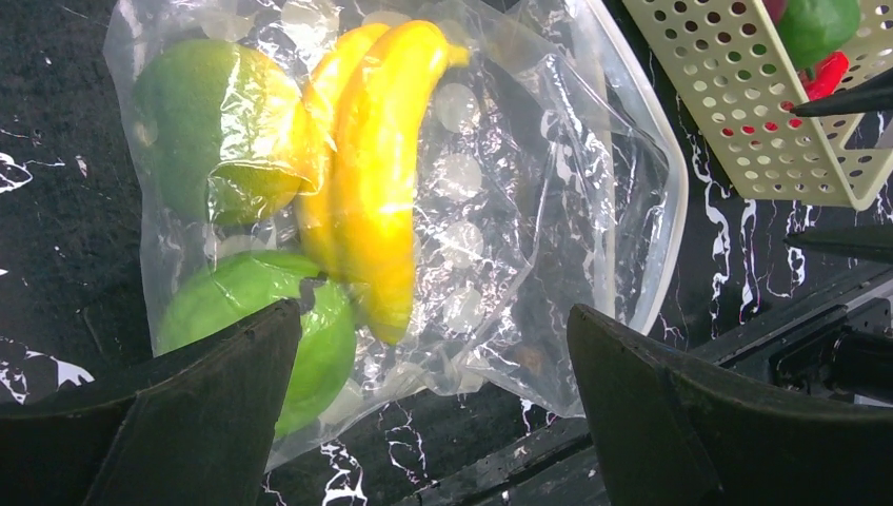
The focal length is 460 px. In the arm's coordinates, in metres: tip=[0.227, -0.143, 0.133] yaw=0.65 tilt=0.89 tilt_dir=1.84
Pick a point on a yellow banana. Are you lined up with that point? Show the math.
Yellow banana: at (384, 180)
Where the gripper would land if lowered vertically: (378, 288)
Offset right in the image ≈ 0.000 m
Offset up in the image ≈ 0.046 m
Image right, in the arm's axes = (cos(yaw), sin(yaw)) = (cos(0.65), sin(0.65)) = (0.796, 0.605)
Image up, in the arm's axes = (-sin(yaw), cos(yaw)) = (-0.605, 0.796)
Move = offset right * image right + offset up * image up = 0.000 * (0.796, 0.605) + 0.046 * (-0.605, 0.796) = (-0.028, 0.037) m
Goal = tip + move = (0.227, -0.143) + (-0.028, 0.037) = (0.199, -0.106) m
Length of the move = sqrt((-0.028)^2 + 0.037^2) = 0.046 m
Lined up (within 0.02 m)? 0.046 >= 0.02, so no
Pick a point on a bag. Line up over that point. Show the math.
Bag: at (527, 211)
Where the gripper would land if lowered vertically: (378, 288)
Offset right in the image ≈ 0.120 m
Offset up in the image ≈ 0.037 m
Image right, in the arm's axes = (cos(yaw), sin(yaw)) = (cos(0.65), sin(0.65)) = (0.796, 0.605)
Image up, in the arm's axes = (-sin(yaw), cos(yaw)) = (-0.605, 0.796)
Move = offset right * image right + offset up * image up = 0.120 * (0.796, 0.605) + 0.037 * (-0.605, 0.796) = (0.073, 0.102) m
Goal = tip + move = (0.227, -0.143) + (0.073, 0.102) = (0.300, -0.041) m
Length of the move = sqrt(0.073^2 + 0.102^2) = 0.125 m
Lined up already (within 0.02 m)? 0.125 >= 0.02, so no
